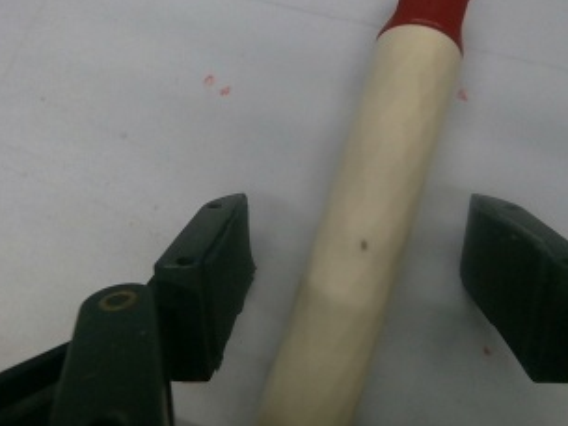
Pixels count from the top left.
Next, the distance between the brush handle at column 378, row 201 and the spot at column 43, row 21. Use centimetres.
12.2cm.
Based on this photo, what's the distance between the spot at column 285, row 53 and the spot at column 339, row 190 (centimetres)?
5.3cm.
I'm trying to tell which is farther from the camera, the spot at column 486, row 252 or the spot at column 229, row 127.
The spot at column 229, row 127.
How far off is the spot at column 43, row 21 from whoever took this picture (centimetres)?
13.6cm.
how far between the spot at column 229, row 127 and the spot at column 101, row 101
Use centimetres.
4.0cm.
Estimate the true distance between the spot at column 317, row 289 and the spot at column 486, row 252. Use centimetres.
3.7cm.
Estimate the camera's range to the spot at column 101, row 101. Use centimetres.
12.7cm.
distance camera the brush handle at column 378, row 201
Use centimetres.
9.4cm.
